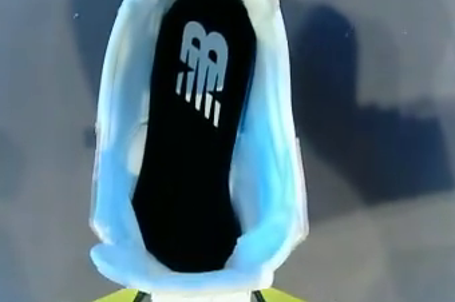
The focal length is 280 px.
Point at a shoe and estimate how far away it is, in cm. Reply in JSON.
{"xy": [163, 138], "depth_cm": 17.1}
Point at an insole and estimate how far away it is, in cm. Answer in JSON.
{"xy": [208, 40], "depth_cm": 14.7}
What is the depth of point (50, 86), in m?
0.20
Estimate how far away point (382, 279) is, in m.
0.27
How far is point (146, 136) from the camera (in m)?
0.17
